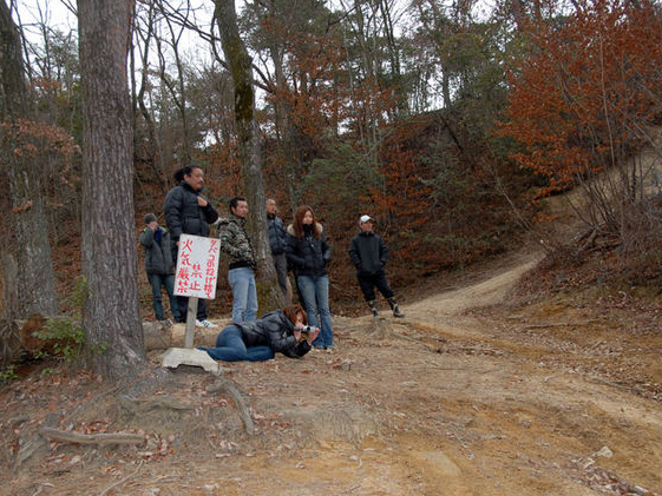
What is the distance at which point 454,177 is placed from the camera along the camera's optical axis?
60.3 ft

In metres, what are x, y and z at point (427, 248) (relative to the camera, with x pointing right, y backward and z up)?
(3.44, -18.19, 0.00)

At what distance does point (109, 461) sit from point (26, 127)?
20.6ft

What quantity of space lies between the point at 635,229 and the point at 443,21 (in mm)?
14637

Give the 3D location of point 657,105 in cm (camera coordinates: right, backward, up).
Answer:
(580, -922, 254)

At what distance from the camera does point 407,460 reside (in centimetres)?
370

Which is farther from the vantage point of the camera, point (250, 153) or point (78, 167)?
point (78, 167)

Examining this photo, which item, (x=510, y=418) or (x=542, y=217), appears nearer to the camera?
(x=510, y=418)

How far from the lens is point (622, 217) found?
9.84 metres

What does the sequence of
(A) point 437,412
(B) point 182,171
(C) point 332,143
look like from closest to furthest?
(A) point 437,412 → (B) point 182,171 → (C) point 332,143

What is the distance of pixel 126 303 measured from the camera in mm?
4434

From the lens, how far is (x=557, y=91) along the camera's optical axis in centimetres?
1156

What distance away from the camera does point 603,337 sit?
8.19 meters

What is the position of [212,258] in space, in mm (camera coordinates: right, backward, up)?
(-1075, -4578, -96)

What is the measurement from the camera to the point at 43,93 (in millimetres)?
13554

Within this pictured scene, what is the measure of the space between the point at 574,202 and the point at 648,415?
13653 millimetres

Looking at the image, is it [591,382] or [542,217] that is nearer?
[591,382]

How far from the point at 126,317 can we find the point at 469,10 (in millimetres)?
21352

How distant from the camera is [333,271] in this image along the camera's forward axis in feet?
59.4

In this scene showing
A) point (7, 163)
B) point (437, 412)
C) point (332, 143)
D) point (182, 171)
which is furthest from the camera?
point (332, 143)

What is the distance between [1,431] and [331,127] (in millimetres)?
16304

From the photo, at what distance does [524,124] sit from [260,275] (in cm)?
861

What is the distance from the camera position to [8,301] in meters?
5.13
